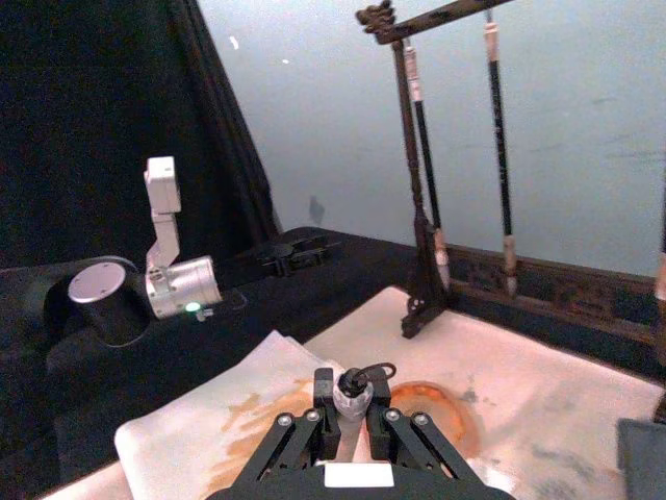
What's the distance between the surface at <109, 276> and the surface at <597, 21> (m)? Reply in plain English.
Approximately 0.568 metres.

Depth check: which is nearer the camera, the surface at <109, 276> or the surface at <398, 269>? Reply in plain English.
Going with the surface at <109, 276>.

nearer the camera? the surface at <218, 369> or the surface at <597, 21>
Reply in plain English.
The surface at <597, 21>.

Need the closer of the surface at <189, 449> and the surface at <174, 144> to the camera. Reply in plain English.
Going with the surface at <189, 449>.

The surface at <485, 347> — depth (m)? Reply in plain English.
I'd estimate 0.454 metres.

